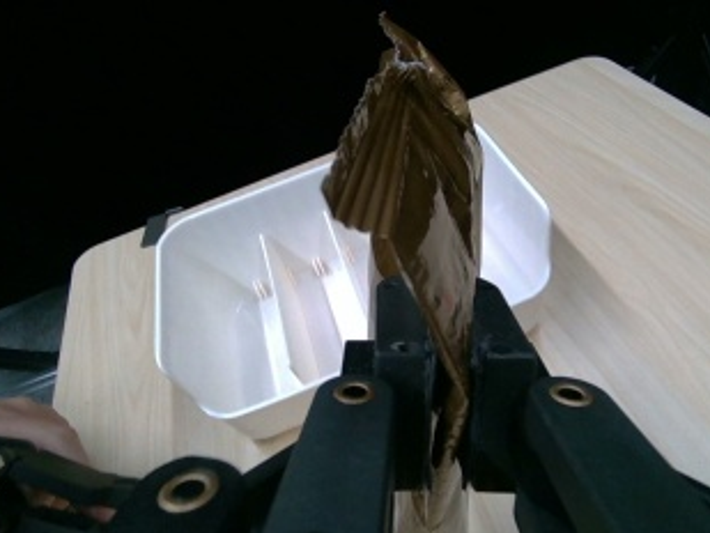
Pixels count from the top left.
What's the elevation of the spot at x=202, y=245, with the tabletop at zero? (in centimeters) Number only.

7.1

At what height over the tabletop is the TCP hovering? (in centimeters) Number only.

20.4

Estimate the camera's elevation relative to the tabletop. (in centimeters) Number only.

29.2

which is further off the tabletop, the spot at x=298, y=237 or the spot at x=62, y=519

spot at x=62, y=519

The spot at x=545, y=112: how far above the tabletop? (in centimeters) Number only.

0.0

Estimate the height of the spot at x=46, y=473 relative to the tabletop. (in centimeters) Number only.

11.5

